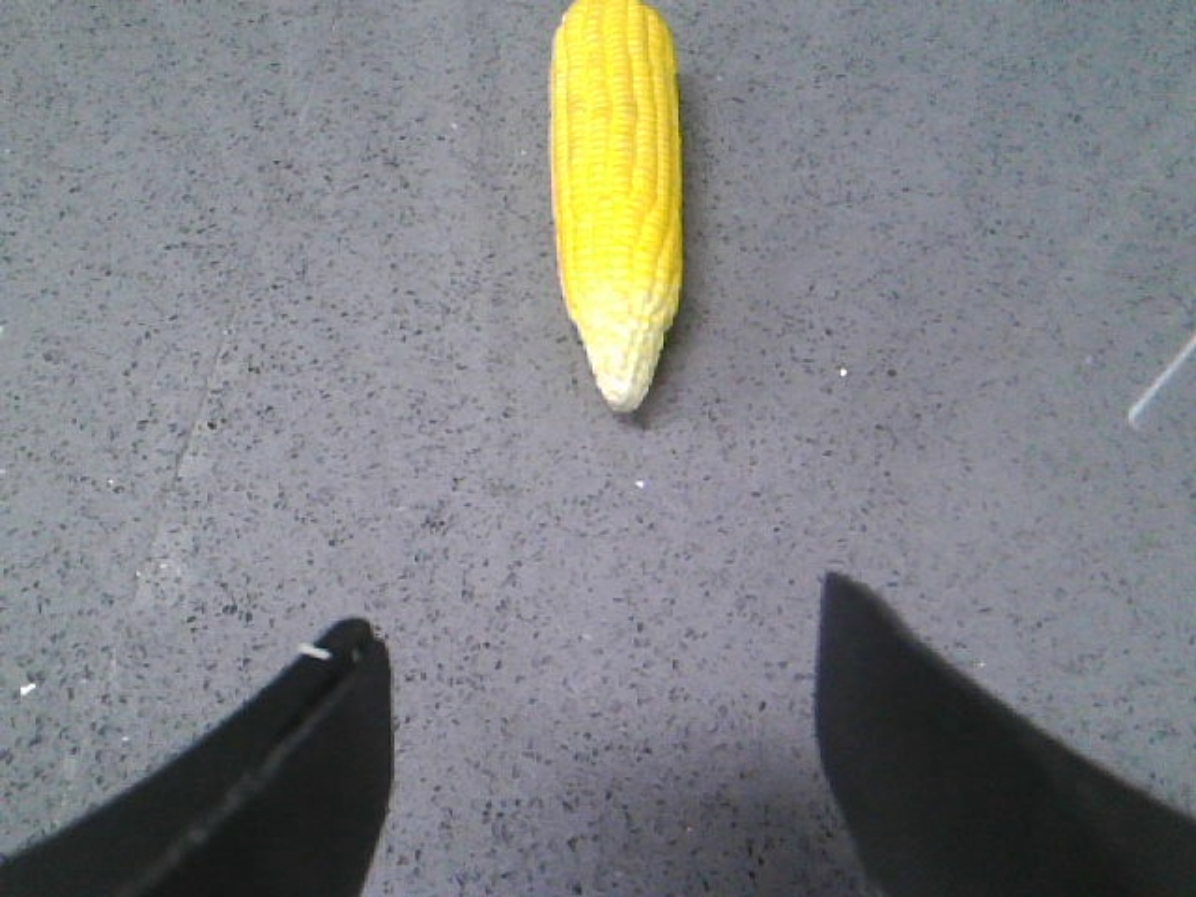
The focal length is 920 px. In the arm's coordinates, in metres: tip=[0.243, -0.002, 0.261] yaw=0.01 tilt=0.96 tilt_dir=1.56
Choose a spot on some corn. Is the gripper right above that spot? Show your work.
Corn: pixel (617, 126)
Where the gripper would land: (602, 876)
Gap right in the picture ≈ 0.008 m
Gap up in the picture ≈ 0.233 m
Picture right, in the arm's axes = (cos(yaw), sin(yaw)) = (cos(0.01), sin(0.01)) = (1.000, 0.010)
Picture up, in the arm's axes = (-sin(yaw), cos(yaw)) = (-0.010, 1.000)
Move = gap right × picture right + gap up × picture up = 0.008 × (1.000, 0.010) + 0.233 × (-0.010, 1.000) = (0.006, 0.233) m
Target = tip + move = (0.243, -0.002) + (0.006, 0.233) = (0.249, 0.231) m
Distance to move = √(0.006² + 0.233²) = 0.233 m
Lined up (within 0.02 m)? 0.233 ≥ 0.02, so no
